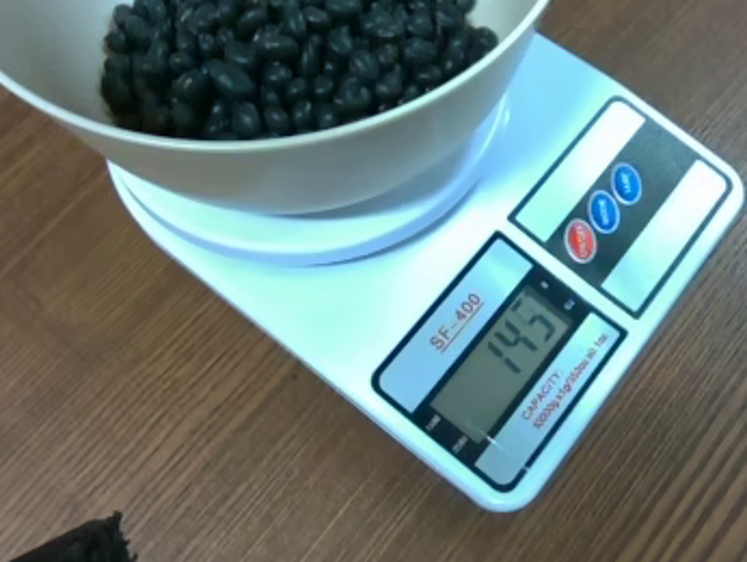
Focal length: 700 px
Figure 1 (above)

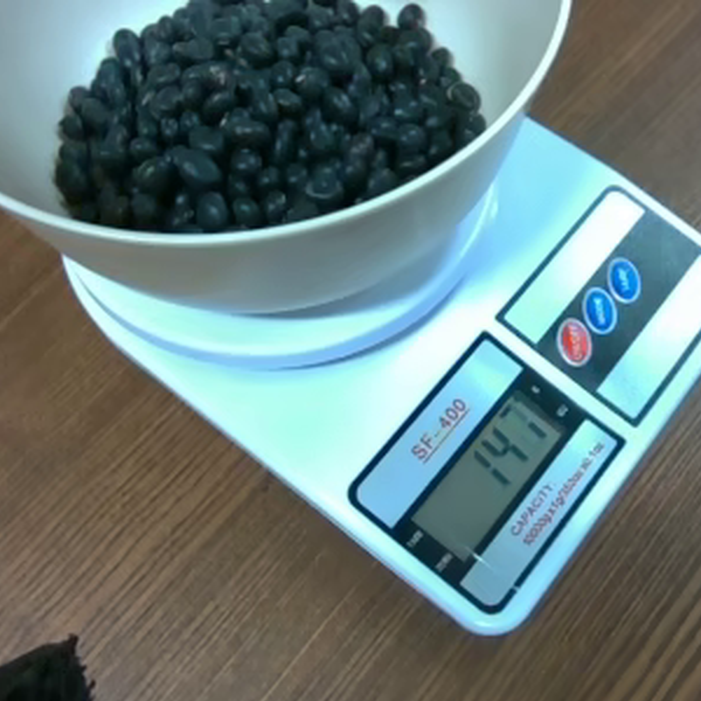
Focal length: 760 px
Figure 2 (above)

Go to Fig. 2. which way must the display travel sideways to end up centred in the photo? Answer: left
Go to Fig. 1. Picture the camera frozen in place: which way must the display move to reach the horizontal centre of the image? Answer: left
